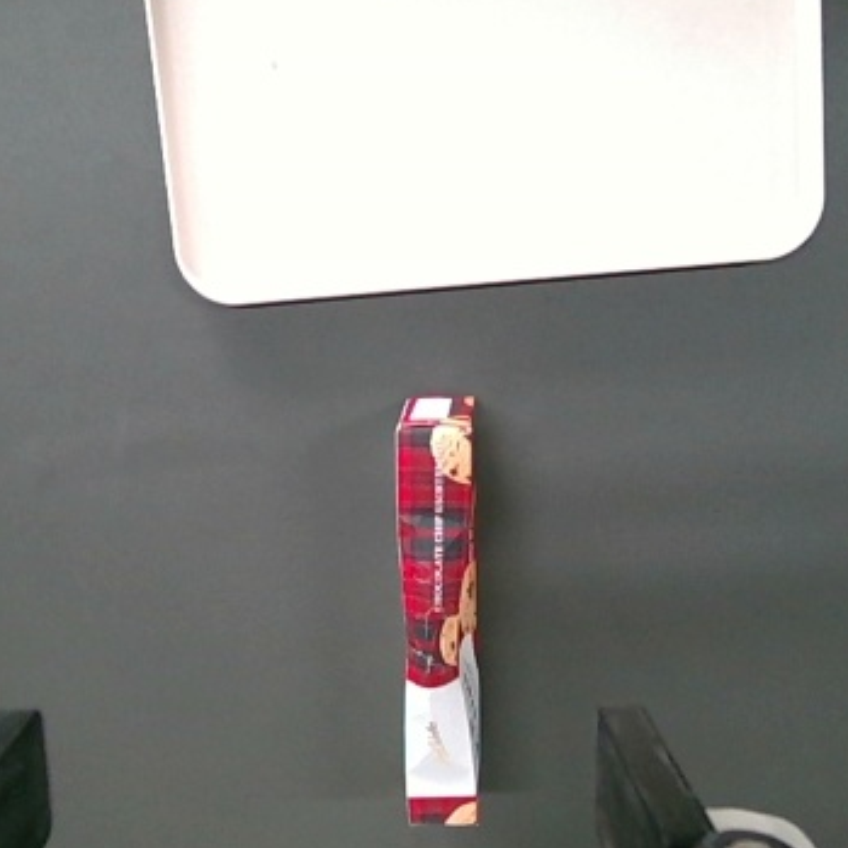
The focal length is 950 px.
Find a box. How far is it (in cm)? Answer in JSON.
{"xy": [443, 601], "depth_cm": 48.8}
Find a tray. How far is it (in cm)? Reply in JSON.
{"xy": [210, 178], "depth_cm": 54.3}
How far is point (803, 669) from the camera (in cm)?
58.1
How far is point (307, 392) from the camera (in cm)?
56.3
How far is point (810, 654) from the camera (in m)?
0.58
